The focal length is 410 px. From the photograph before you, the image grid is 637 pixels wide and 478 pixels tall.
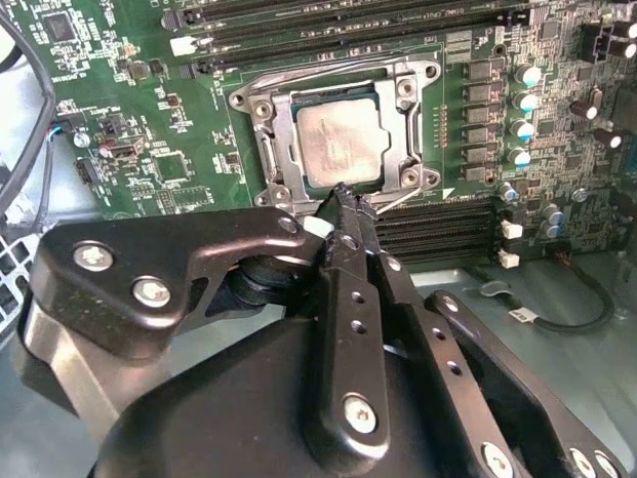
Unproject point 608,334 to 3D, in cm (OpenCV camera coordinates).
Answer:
(14.1, 4.7, 19.6)

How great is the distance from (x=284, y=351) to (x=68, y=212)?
0.775 feet

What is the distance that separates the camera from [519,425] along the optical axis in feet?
0.297

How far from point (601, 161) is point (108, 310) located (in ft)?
0.798

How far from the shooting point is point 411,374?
85 mm

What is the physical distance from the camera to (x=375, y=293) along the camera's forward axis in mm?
98

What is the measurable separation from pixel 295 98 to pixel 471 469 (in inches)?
6.83

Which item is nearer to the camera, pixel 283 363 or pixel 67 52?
pixel 283 363

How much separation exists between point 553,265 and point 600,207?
4.1 cm

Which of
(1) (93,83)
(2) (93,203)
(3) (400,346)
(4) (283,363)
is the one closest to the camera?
(4) (283,363)

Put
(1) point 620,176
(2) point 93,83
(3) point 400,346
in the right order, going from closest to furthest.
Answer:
(3) point 400,346 → (2) point 93,83 → (1) point 620,176

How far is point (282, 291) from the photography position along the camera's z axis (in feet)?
0.363

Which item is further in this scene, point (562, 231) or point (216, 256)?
point (562, 231)

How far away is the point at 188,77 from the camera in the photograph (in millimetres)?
195

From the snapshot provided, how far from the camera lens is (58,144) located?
0.229 metres

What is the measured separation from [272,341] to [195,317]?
0.026 m

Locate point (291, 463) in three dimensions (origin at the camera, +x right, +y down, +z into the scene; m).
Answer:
(-0.004, 0.032, 0.058)

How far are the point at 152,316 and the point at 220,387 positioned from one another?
0.62 inches

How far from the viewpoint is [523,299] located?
22.7 centimetres

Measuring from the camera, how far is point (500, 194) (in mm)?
223

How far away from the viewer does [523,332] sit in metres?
0.209

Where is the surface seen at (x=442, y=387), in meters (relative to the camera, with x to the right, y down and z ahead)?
(0.023, 0.028, 0.075)

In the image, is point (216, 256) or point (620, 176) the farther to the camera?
point (620, 176)
